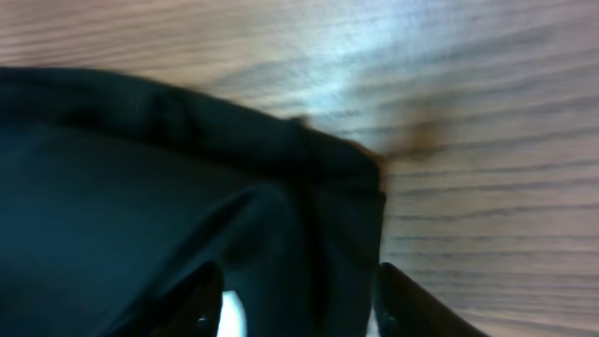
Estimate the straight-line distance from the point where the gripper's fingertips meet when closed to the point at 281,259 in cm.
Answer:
5.2

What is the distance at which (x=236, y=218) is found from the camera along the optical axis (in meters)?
0.140

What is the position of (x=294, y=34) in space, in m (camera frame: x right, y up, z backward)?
(-0.001, 0.059, -0.135)

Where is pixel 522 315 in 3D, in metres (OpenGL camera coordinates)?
(0.101, -0.067, -0.135)

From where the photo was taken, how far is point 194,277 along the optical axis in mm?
78

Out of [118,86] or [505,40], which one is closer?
[505,40]

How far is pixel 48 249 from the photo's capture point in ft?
0.548

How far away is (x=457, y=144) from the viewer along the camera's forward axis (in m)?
0.127

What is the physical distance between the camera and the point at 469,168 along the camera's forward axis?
0.419ft

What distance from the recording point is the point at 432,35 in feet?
0.396

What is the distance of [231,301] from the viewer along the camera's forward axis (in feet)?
0.526

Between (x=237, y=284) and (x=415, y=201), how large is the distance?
96mm

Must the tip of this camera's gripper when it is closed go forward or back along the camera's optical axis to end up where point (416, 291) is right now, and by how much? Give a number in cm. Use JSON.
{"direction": "back", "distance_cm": 2.4}

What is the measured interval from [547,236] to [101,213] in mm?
206

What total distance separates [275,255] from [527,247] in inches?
4.34

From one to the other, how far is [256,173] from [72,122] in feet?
0.352

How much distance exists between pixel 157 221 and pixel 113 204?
26 mm

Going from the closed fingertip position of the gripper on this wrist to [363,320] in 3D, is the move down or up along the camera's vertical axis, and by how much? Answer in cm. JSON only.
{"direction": "down", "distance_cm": 4.0}

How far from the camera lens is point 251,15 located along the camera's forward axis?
0.138 meters

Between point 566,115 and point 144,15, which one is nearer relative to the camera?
point 566,115

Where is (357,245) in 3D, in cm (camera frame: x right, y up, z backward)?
(2.8, -3.6, -14.1)

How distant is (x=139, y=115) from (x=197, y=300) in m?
0.118

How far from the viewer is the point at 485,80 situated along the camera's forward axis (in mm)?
119

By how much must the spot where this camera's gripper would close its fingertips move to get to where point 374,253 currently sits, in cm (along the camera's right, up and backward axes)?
(3.7, -0.5, -4.6)
